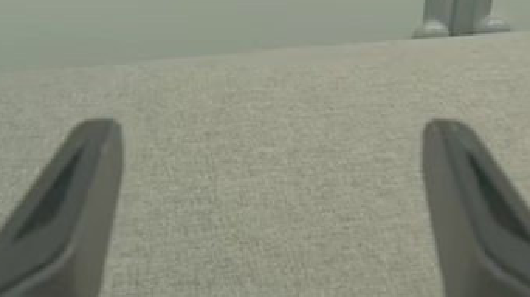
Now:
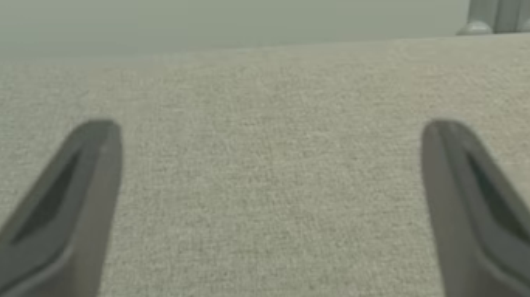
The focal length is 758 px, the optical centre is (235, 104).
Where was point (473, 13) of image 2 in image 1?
[428, 12]
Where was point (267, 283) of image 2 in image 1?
out of view
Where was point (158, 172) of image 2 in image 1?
hidden
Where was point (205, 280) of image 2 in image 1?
out of view
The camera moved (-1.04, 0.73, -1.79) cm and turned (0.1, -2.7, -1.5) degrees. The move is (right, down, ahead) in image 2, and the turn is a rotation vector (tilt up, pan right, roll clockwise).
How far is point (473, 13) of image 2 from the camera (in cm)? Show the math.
Same point in image 1: (428, 12)
Lens distortion: small
Without the rotation = (428, 12) rotated by (-0.1, 2.7, 1.5) degrees = (469, 18)
Disparity in y = 18 - 13 = 5 px, too small to triangulate
Estimated depth ≈ 76.2 cm
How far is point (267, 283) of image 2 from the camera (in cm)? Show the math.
Same point in image 1: out of view, so can't triangulate
Estimated depth ≈ 26.9 cm
